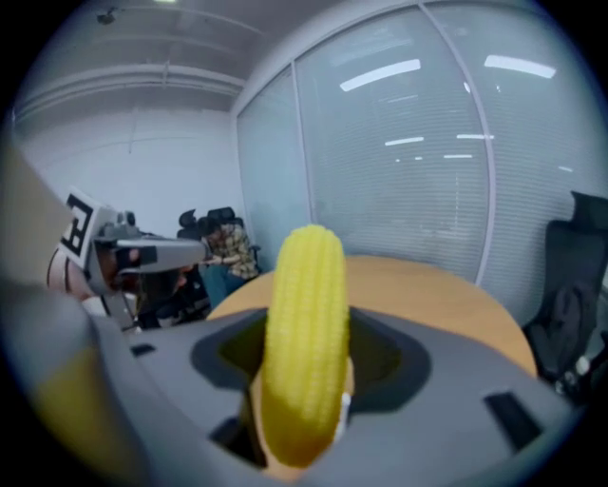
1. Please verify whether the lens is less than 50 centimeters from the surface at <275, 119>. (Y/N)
N
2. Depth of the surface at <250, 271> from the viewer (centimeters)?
136.7 centimeters
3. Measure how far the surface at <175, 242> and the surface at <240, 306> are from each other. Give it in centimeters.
41.8 centimeters
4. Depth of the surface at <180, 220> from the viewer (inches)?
48.1 inches
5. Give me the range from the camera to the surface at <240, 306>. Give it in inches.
17.9 inches
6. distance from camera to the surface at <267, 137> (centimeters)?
118.9 centimeters
